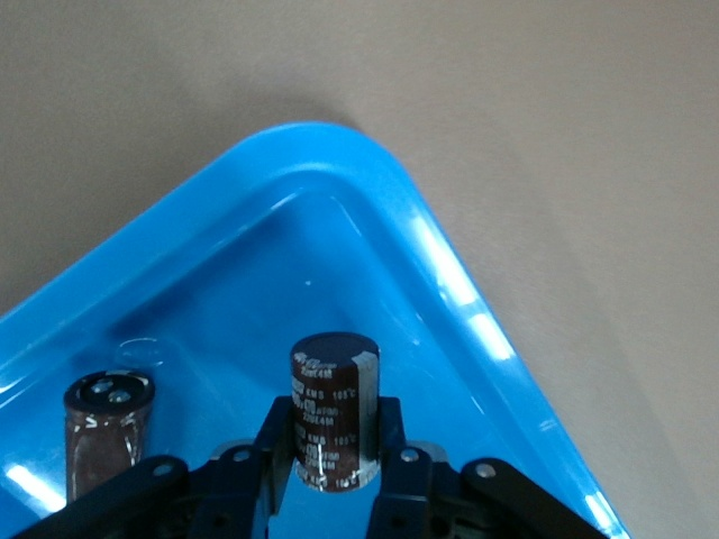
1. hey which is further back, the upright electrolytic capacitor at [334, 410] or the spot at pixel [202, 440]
spot at pixel [202, 440]
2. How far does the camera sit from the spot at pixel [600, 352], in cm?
19
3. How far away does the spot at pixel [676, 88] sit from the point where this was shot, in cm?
16
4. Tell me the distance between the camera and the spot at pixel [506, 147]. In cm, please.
16
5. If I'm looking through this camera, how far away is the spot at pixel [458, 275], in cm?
14
